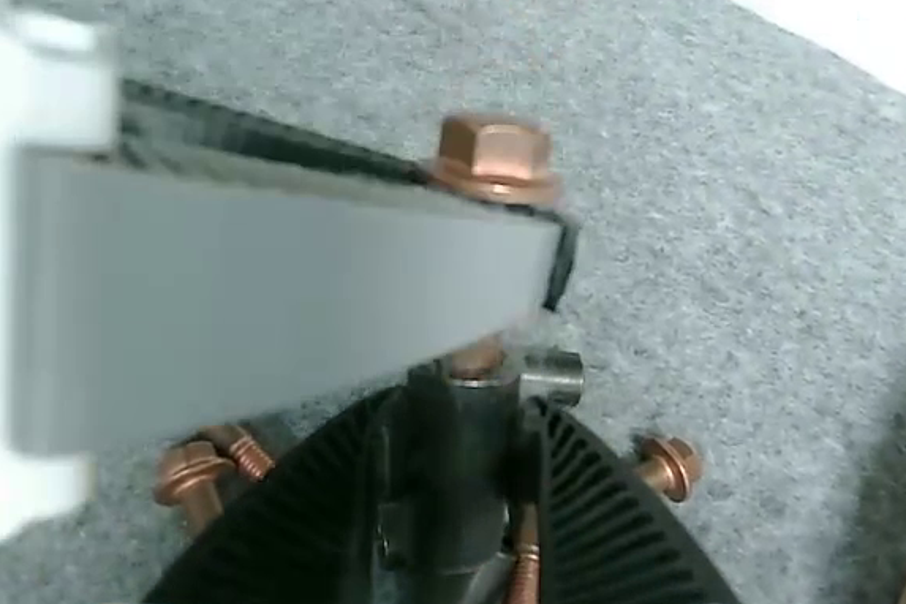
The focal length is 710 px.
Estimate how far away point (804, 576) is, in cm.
20.9
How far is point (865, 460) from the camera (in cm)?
24.1
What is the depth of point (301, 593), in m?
0.080
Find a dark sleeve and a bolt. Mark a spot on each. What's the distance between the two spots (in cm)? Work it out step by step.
Dark sleeve: at (451, 471), depth ~ 11.8 cm
Bolt: at (494, 158), depth ~ 9.4 cm
Offset across the image ~ 4.9 cm
Depth offset = 11.8 - 9.4 = 2.4 cm
Total distance = sqrt(offset across the image**2 + depth offset**2) = sqrt(4.9**2 + 2.4**2) = 5.5 cm
